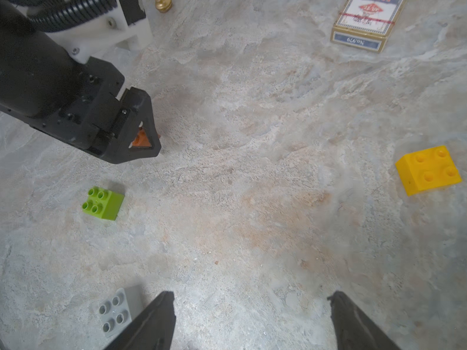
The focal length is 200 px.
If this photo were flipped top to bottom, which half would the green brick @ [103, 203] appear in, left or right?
Left.

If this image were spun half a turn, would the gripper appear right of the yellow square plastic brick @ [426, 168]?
Yes.

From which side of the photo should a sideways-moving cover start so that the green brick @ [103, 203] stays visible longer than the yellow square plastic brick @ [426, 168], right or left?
Right.

